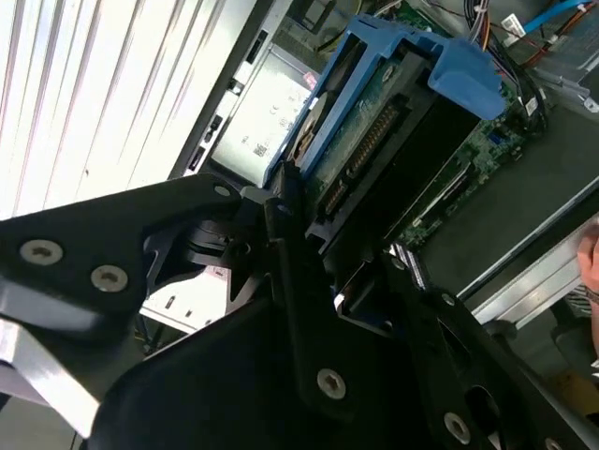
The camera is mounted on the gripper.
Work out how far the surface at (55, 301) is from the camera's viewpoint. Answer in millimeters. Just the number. 60
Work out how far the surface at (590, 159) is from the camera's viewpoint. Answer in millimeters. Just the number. 361
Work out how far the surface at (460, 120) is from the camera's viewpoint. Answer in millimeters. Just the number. 108
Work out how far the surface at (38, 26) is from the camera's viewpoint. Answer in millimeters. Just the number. 438
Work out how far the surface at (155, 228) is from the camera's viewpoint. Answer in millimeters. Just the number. 86
